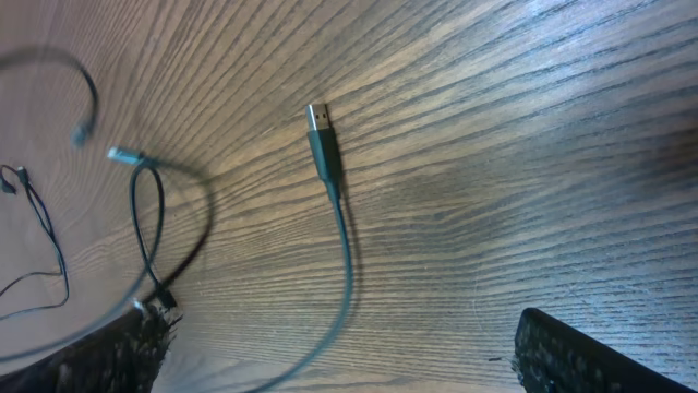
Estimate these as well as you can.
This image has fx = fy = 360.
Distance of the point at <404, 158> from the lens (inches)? Roughly 6.4 in
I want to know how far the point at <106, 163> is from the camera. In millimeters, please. Roughly 372 mm
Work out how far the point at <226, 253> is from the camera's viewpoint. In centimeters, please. Roughly 28.1 cm
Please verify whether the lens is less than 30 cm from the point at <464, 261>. Yes
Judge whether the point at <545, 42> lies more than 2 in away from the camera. Yes
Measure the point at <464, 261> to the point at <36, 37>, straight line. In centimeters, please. Roughly 50.0 cm
